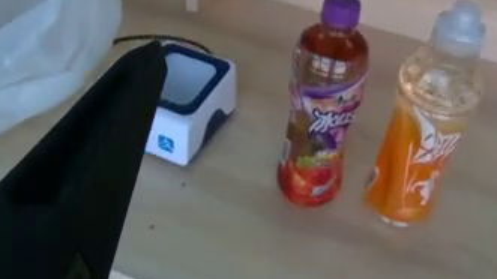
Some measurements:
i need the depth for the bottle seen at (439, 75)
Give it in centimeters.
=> The depth of the bottle seen at (439, 75) is 32.5 cm.
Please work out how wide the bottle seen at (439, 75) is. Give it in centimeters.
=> To grasp the bottle seen at (439, 75), the gripper must open about 5.0 cm.
